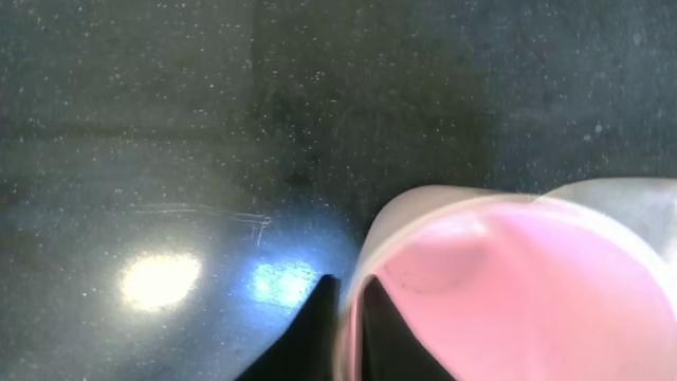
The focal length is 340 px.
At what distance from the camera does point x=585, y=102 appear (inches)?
6.6 inches

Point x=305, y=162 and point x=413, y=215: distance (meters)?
0.055 meters

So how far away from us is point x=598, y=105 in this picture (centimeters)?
16.9 centimeters

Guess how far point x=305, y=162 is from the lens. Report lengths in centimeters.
14.8 centimeters

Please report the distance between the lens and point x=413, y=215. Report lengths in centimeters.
15.8 centimeters

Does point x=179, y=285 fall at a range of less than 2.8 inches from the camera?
no

